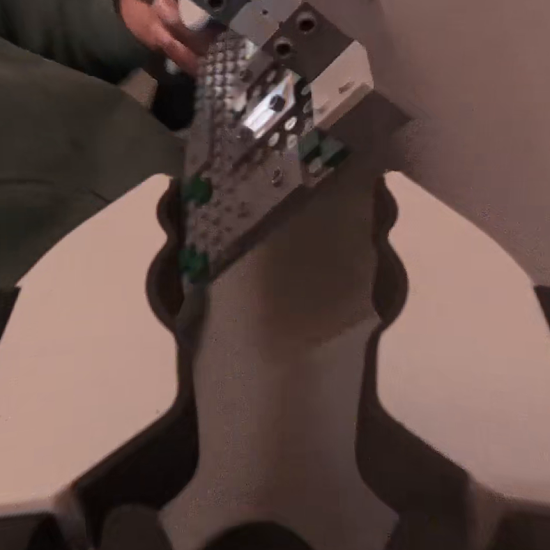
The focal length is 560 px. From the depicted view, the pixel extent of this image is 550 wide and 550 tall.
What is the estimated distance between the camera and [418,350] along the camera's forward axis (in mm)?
82

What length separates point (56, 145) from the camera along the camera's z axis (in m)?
0.326

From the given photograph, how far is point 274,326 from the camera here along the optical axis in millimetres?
269

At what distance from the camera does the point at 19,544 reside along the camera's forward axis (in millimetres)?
62

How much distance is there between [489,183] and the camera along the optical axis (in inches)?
8.06

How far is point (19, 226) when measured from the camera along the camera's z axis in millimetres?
290

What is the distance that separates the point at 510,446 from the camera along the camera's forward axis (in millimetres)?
70
